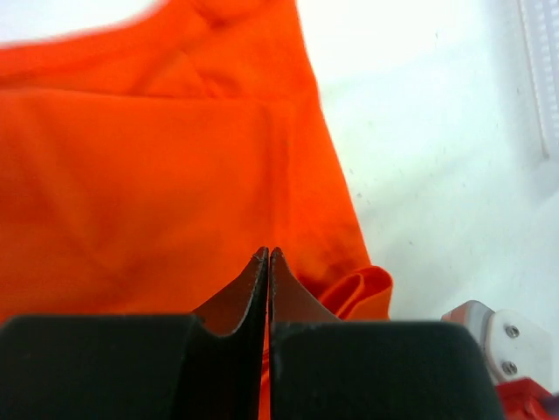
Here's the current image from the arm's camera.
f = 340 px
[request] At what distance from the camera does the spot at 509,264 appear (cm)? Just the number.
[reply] 37.8
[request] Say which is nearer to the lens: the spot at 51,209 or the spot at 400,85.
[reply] spot at 51,209
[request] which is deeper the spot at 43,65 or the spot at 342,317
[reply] spot at 342,317
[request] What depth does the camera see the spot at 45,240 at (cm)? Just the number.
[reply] 15.2
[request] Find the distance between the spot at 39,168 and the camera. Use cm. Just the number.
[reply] 14.8
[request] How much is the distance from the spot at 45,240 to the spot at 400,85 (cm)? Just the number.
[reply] 25.9
